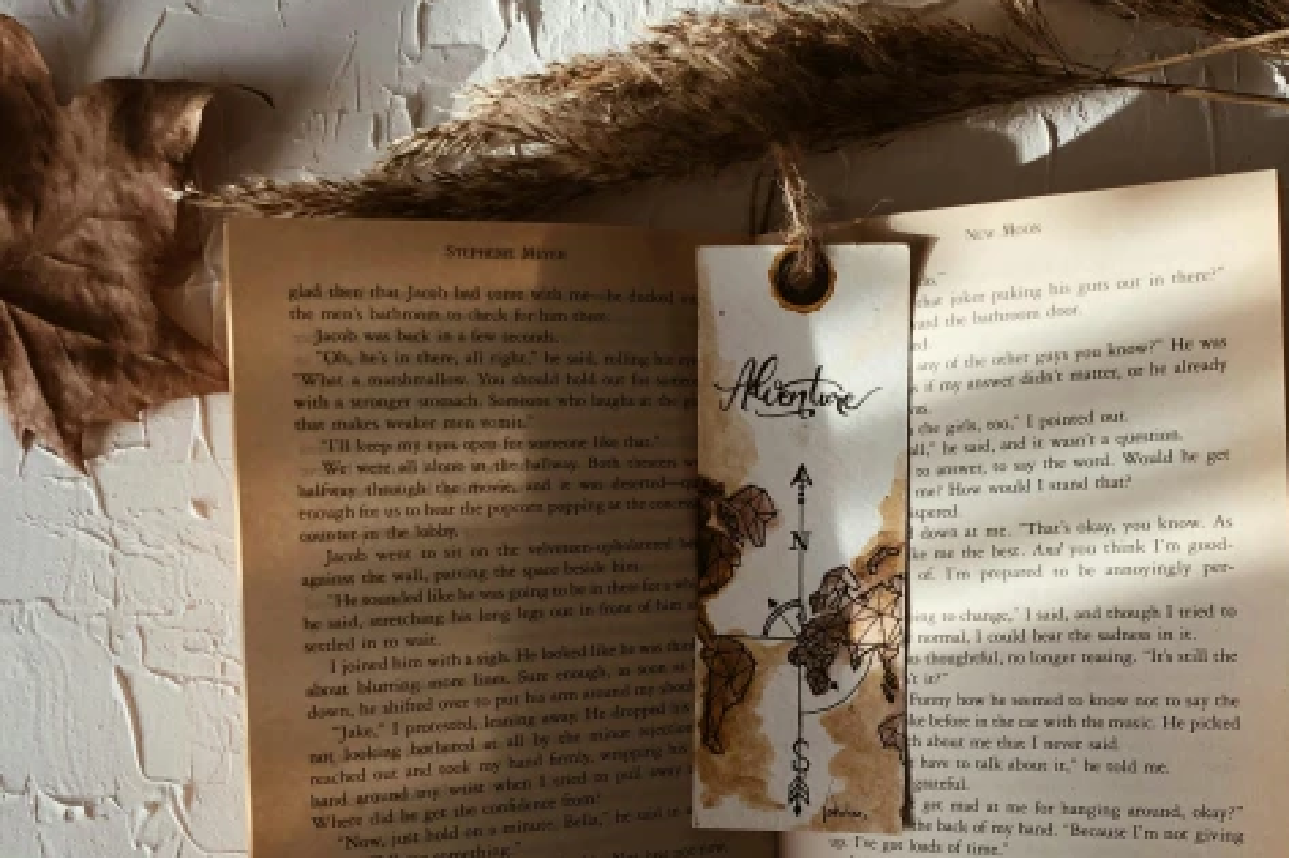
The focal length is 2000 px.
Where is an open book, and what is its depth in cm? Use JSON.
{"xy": [573, 657], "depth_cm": 44.8}
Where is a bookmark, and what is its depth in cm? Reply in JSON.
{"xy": [802, 540], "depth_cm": 44.4}
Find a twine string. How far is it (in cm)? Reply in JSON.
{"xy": [799, 224], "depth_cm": 43.3}
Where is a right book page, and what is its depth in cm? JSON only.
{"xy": [1083, 649], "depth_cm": 43.0}
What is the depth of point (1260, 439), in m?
0.42
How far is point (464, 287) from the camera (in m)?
0.44
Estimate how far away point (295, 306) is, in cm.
43.6
